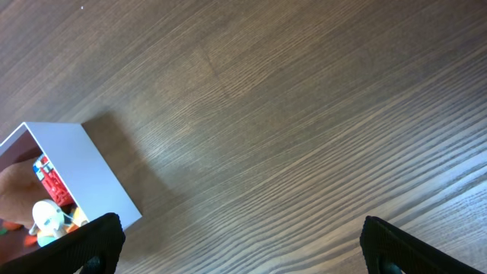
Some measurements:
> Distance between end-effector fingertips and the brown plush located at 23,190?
I estimate 407 mm.
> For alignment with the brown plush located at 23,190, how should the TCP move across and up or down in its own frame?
You'd move 315 mm left and 146 mm down.
